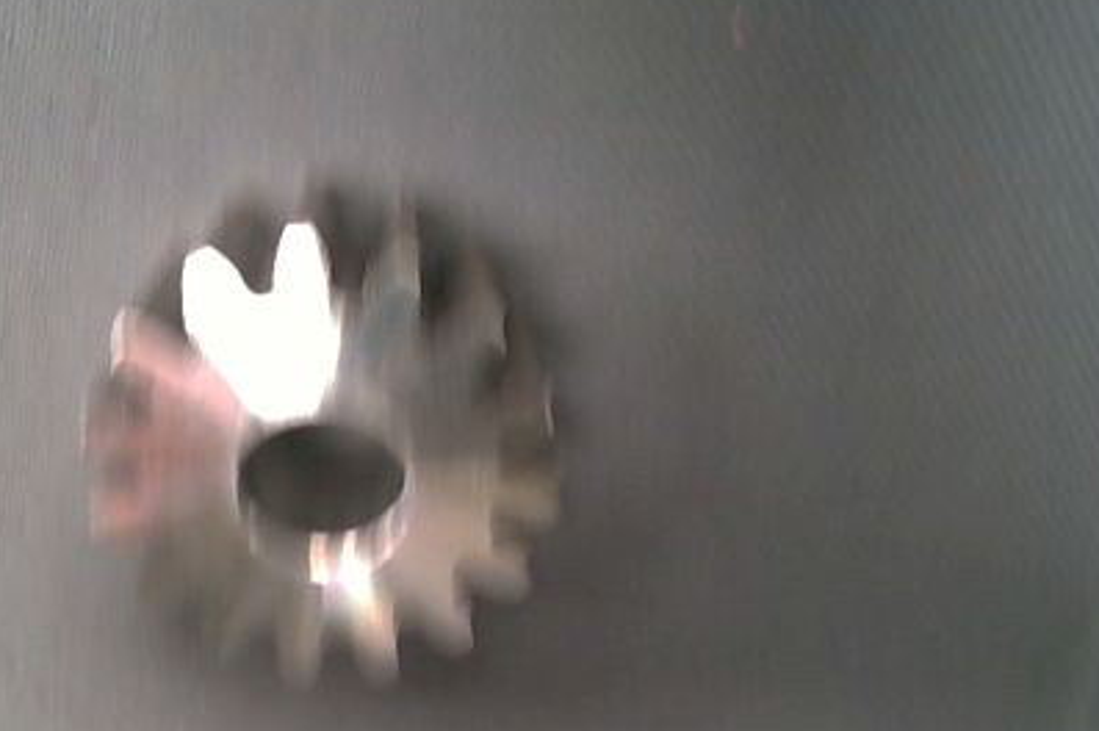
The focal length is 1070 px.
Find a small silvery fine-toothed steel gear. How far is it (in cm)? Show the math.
Pixel: (325, 461)
Edges: (92, 476), (550, 430)
Span in the image = sqrt((550 - 92)^2 + (476 - 430)^2) = 460 px
Actual span: about 5.1 cm
Distance from the camera = focal length * actual span / span in the image = 1070 * 5.1 / 460 = 11.9 cm
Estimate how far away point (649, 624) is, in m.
0.136
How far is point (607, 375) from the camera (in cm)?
11.9
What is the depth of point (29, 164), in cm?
10.6
